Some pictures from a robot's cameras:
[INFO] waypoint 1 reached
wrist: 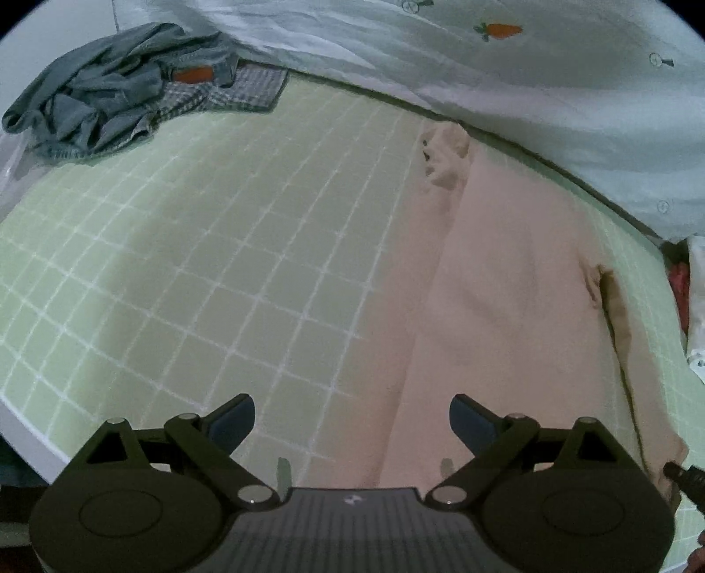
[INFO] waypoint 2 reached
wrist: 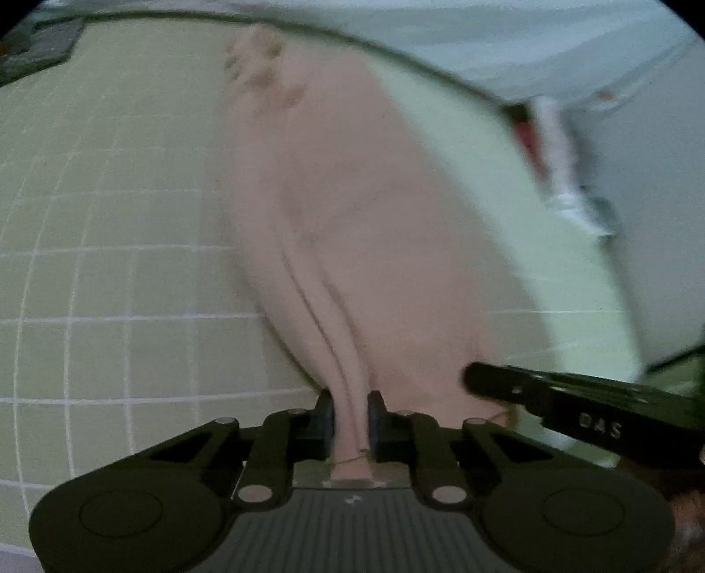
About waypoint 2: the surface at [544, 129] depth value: 504 mm
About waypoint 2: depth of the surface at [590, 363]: 310 mm
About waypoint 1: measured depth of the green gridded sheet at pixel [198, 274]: 244 mm
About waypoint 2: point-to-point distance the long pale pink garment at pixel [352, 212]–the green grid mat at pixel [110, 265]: 147 mm
